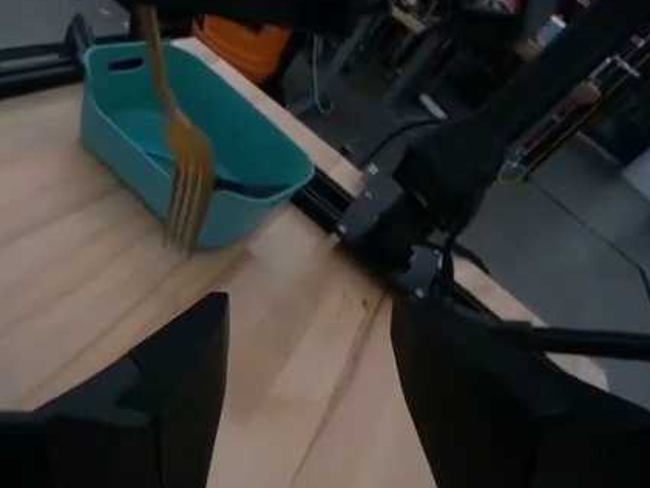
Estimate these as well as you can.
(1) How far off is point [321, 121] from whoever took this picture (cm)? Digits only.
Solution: 275
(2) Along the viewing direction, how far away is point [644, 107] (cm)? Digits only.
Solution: 485
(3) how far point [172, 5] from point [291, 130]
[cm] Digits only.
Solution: 53
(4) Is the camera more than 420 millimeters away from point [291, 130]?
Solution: Yep
